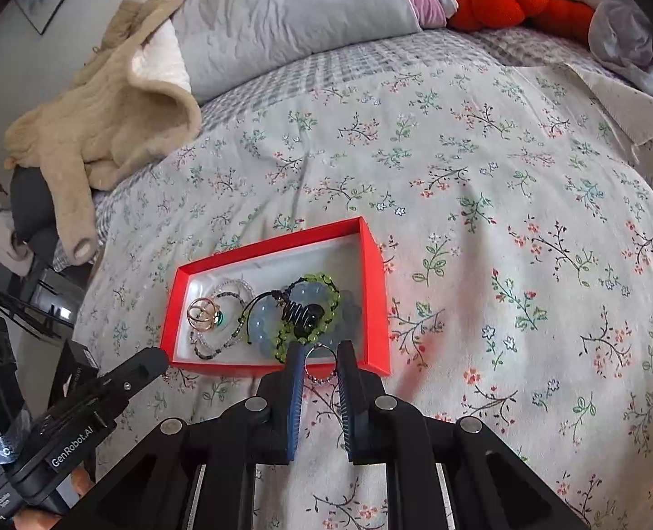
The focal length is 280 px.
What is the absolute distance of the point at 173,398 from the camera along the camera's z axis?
231mm

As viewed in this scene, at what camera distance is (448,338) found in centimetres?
16.9

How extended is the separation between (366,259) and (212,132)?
0.405 metres

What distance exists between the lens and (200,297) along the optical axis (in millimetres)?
241

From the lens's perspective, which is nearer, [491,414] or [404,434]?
[404,434]

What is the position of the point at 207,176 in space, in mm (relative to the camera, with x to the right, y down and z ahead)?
(-201, -153, 429)

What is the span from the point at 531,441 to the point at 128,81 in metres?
0.977

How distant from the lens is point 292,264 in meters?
0.204

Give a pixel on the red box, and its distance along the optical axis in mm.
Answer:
[373, 300], 160 mm

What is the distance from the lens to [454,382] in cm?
15.2

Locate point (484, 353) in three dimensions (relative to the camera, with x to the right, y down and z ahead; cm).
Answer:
(10.2, 5.6, 15.2)

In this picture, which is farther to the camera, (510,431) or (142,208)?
(142,208)

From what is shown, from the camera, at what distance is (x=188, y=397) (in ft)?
0.747

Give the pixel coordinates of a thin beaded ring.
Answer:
[319, 364]

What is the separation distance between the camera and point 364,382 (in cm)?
8.5

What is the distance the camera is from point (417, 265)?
208mm

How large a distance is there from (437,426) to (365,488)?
12.1 cm

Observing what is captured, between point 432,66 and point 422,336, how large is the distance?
0.370m
